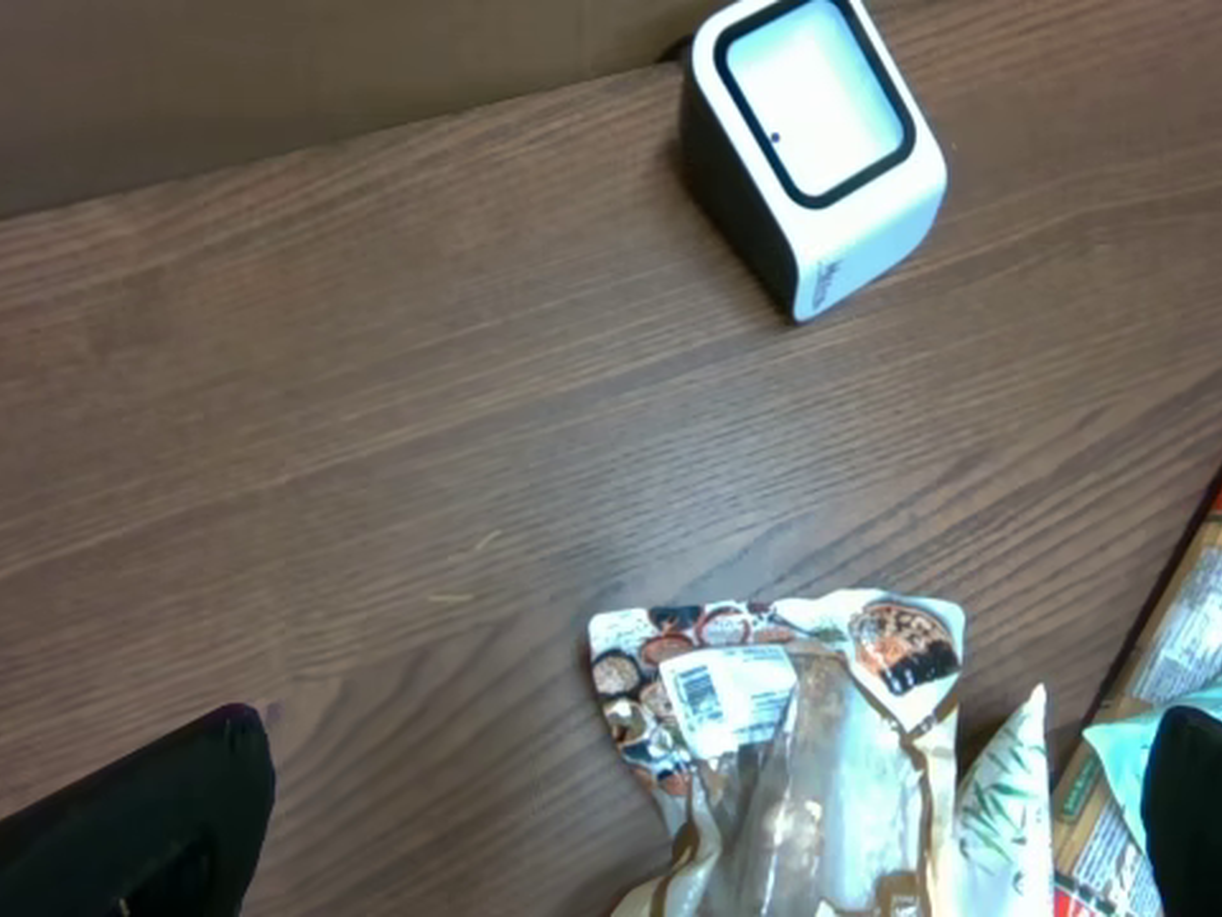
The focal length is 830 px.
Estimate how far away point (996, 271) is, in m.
0.43
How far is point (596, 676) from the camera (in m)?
0.32
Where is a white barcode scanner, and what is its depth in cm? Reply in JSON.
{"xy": [808, 143], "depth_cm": 35.1}
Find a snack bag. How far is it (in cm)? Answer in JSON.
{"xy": [780, 704], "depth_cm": 31.4}
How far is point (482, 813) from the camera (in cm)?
33.3
